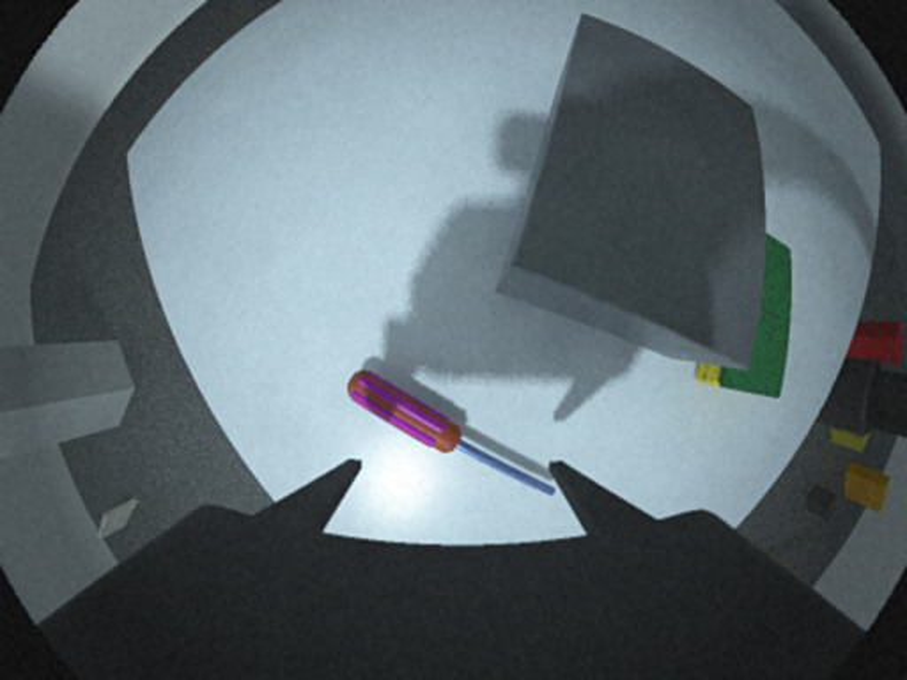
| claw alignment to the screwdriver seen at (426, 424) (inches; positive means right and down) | [-0.5, -0.6] |
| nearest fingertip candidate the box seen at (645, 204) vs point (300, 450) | point (300, 450) |
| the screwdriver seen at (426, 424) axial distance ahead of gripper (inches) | 0.5 |
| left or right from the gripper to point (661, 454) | right |
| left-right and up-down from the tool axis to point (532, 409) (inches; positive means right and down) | [1.5, -0.7] |
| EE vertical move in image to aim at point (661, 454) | down |
